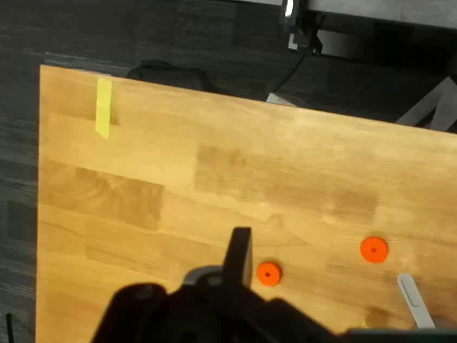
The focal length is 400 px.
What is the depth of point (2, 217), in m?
1.651
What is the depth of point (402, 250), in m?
0.545
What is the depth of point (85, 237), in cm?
65.9
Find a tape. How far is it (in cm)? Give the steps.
Location: (102, 119)
Endpoints: (102, 137), (104, 78)
Apparent span = √((104 - 102)² + (137 - 78)²) = 59 px
Physical span ≈ 8.8 cm
Distance from the camera = focal length × physical span / apparent span = 400 × 8.8 / 59 = 59.7 cm
